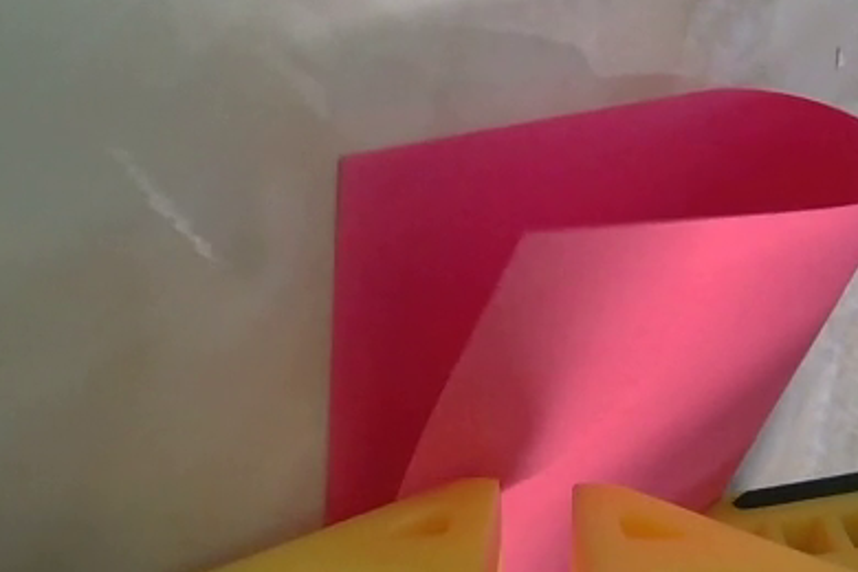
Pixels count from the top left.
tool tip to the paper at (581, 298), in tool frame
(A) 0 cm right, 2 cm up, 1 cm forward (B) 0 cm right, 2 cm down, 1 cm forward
A
